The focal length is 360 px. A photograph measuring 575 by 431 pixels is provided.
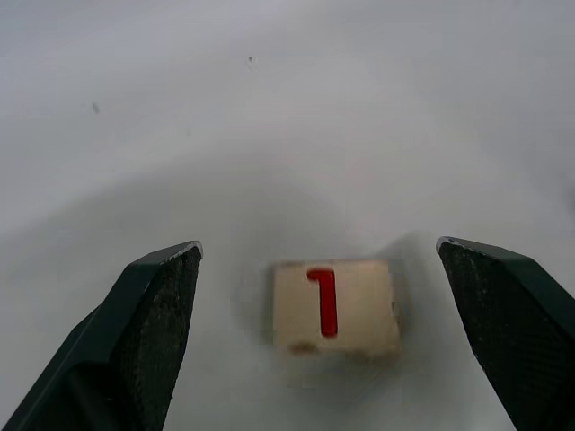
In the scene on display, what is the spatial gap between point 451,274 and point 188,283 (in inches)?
2.73

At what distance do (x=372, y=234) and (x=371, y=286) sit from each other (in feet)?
0.068

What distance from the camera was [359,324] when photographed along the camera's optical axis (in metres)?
0.102

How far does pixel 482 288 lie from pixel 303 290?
50mm

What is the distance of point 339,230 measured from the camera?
0.401 feet

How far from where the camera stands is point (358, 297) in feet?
0.345

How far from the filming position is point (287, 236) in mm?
122

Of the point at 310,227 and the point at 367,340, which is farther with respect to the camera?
the point at 310,227

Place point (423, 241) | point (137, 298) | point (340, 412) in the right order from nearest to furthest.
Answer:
point (137, 298) → point (340, 412) → point (423, 241)

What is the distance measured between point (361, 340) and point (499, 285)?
0.133 ft

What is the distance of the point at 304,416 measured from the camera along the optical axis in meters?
0.091

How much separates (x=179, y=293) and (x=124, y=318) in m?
0.023

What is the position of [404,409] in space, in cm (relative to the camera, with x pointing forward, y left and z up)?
(8.7, -2.9, -4.8)

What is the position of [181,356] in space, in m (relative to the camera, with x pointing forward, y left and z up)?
(0.082, 0.025, -0.033)

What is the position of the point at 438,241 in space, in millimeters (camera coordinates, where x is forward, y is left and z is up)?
(107, -46, -8)

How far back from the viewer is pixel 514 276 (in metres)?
0.070

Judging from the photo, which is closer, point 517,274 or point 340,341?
point 517,274

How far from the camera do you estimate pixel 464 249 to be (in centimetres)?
8.7

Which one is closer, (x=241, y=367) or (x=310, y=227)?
(x=241, y=367)

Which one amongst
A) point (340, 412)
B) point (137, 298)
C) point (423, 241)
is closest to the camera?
point (137, 298)

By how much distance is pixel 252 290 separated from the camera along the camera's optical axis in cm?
11.2

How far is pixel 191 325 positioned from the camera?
0.105 metres
